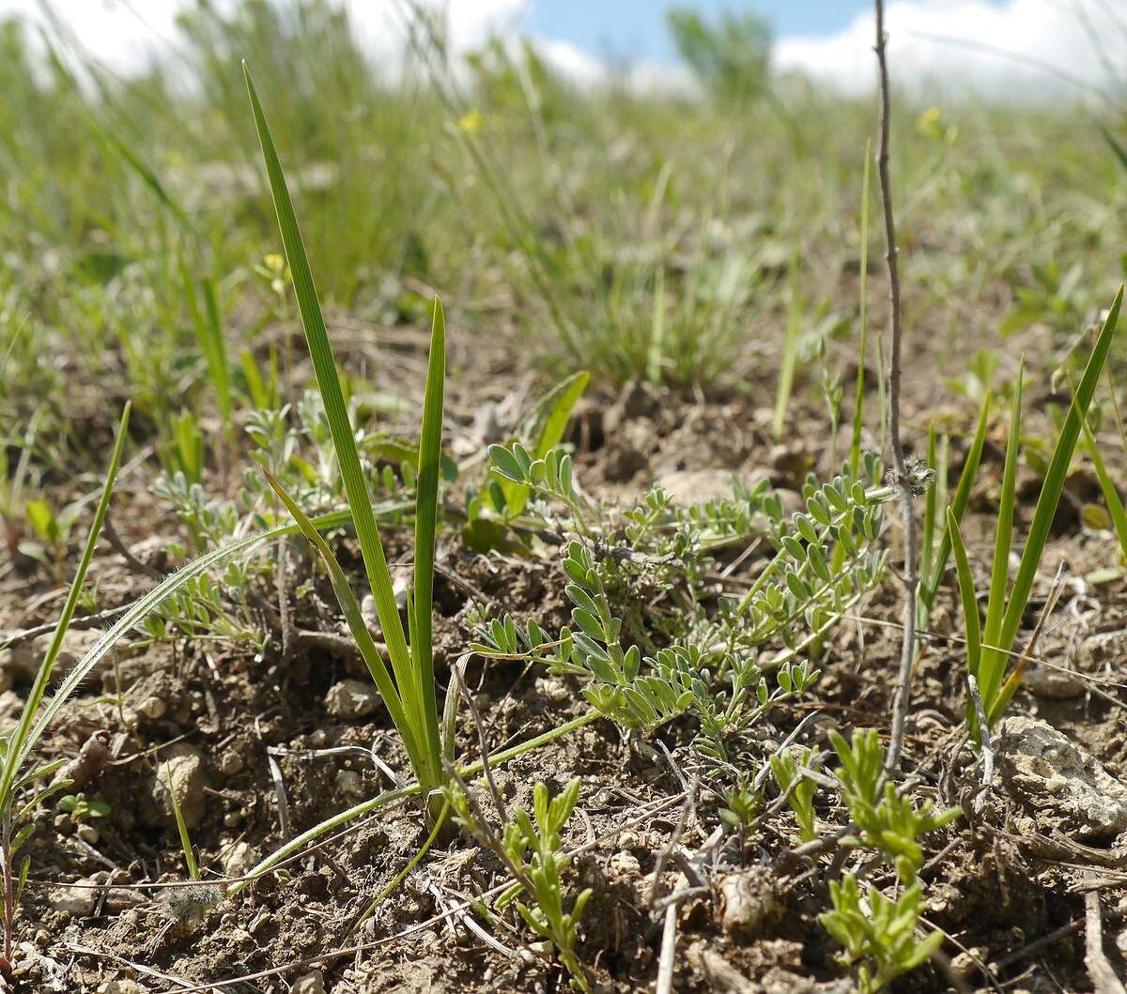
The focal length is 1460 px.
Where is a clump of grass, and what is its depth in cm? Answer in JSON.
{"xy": [367, 531], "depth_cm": 31.9}
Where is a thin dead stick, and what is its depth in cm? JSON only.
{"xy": [483, 746], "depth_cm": 30.9}
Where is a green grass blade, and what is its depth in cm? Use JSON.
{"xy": [332, 402], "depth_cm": 31.3}
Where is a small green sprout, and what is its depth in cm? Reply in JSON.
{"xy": [884, 804], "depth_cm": 29.4}
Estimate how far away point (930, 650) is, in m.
0.395
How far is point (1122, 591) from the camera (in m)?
0.412
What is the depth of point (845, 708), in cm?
37.3
